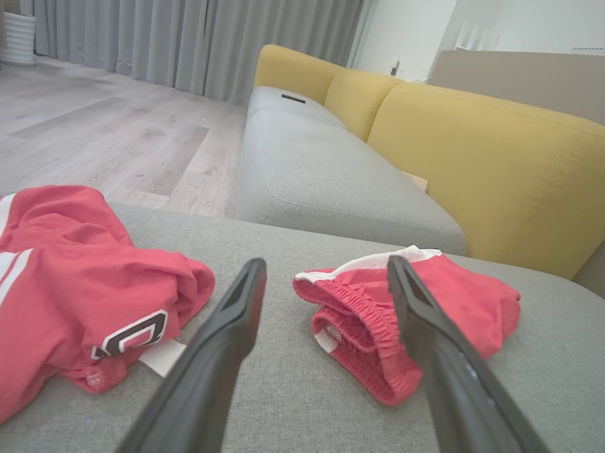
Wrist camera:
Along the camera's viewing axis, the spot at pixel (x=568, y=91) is 0.9 metres out.
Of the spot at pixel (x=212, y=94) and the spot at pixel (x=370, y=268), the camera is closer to the spot at pixel (x=370, y=268).
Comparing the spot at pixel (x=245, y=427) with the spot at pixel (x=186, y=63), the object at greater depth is the spot at pixel (x=186, y=63).
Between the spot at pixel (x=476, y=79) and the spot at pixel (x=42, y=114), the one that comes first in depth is the spot at pixel (x=476, y=79).
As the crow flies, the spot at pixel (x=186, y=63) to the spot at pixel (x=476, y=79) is 2.9 metres.
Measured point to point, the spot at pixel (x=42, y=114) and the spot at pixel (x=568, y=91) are 2.3 metres apart.
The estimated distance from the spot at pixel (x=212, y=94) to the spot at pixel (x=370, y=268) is 3.7 metres.
